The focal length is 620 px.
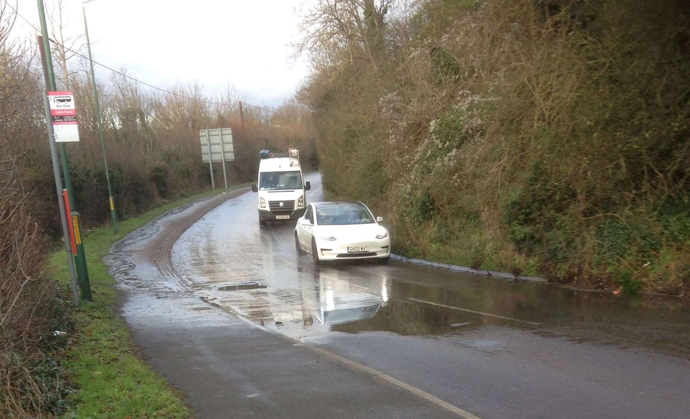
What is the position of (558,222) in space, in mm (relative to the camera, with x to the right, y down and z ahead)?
(4413, 277, 12852)

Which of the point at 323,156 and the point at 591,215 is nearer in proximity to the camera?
the point at 591,215

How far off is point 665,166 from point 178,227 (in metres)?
21.5

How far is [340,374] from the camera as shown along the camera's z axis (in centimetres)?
693

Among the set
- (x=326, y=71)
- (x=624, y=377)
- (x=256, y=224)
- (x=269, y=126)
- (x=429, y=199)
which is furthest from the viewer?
(x=269, y=126)

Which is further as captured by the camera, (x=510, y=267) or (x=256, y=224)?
(x=256, y=224)

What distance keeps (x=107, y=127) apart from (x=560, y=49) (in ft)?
109

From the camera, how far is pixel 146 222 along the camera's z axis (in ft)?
98.9

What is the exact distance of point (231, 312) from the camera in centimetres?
1133

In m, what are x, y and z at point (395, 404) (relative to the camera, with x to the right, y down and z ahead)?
(0.48, 1.84, 5.89)

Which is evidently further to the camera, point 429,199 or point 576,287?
point 429,199

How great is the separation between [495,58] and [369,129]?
330 inches

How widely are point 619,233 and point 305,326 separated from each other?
6207 mm

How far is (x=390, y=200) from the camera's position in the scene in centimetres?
2162

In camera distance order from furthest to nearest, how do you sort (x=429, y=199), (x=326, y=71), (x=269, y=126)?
(x=269, y=126), (x=326, y=71), (x=429, y=199)

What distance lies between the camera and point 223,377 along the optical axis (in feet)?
23.2

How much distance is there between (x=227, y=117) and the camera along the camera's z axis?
67.6 meters

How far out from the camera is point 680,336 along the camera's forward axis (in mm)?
7680

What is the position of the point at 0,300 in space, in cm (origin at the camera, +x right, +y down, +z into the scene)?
(-316, 84, 569)

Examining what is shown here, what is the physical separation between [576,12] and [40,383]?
43.1 ft

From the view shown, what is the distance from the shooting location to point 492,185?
15.3 meters

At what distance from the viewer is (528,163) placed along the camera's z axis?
13898 millimetres

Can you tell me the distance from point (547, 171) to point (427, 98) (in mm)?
8481
